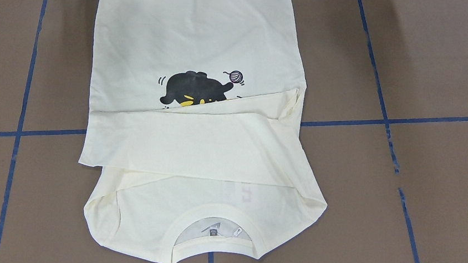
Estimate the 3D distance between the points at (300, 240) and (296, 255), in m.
0.029
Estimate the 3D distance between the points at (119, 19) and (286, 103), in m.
0.450
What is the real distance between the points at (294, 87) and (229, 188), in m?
0.267
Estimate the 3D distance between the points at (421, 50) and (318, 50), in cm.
25.5
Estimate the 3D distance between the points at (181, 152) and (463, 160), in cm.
61.1
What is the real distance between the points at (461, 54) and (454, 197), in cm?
35.7
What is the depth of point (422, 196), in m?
0.789
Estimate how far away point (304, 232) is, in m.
0.752
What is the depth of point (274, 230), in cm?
74.8
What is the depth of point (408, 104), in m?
0.879
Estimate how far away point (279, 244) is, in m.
0.739
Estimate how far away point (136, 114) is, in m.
0.820
